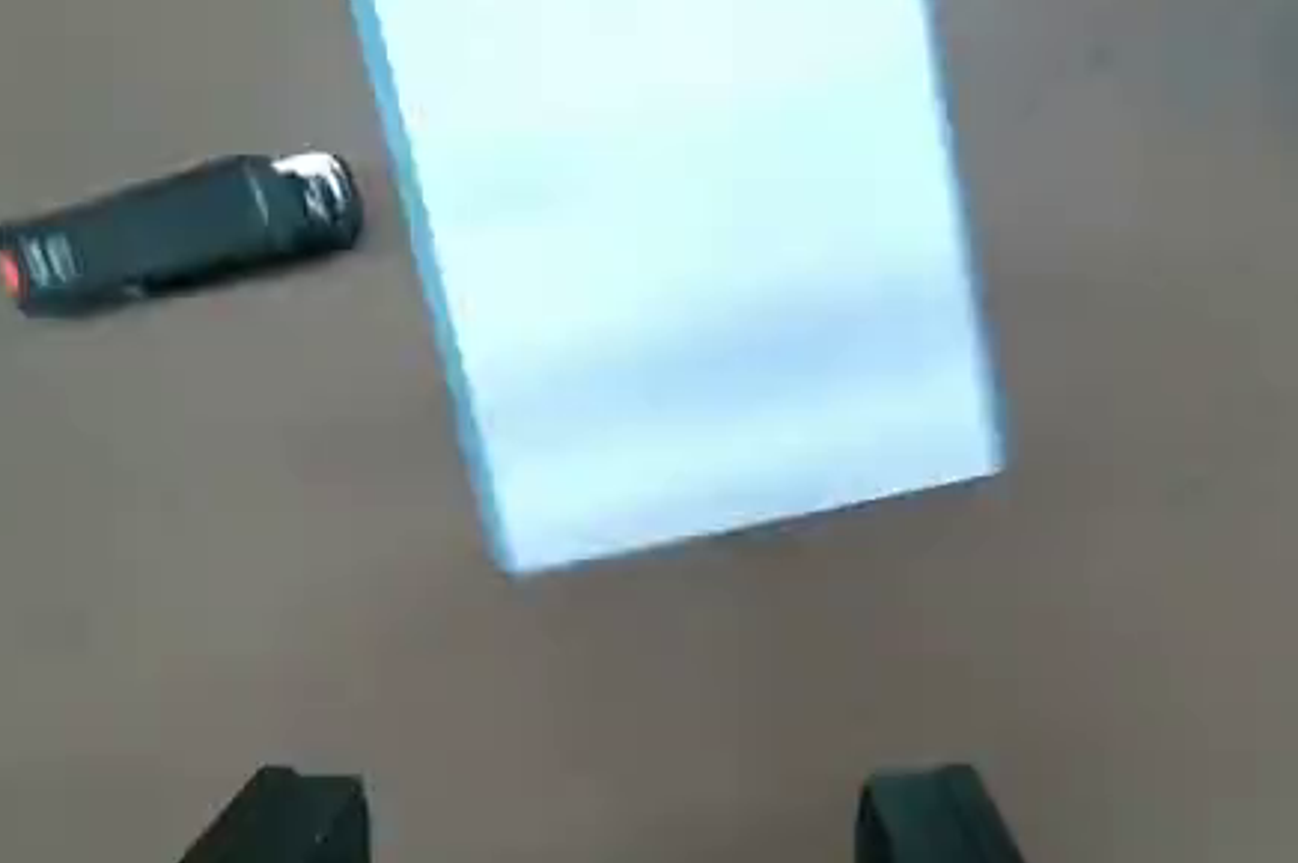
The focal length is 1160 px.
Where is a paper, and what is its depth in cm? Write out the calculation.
Location: (656, 138)
Edge pixels: (398, 195), (940, 78)
Span in pixels = sqrt((940 - 398)**2 + (195 - 78)**2) = 554 px
Real span ~ 22.2 cm
Depth = focal length * real span / span in pixels = 1160 * 22.2 / 554 = 46.5 cm
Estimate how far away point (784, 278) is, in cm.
47.3
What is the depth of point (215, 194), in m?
0.387
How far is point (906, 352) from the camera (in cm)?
48.1
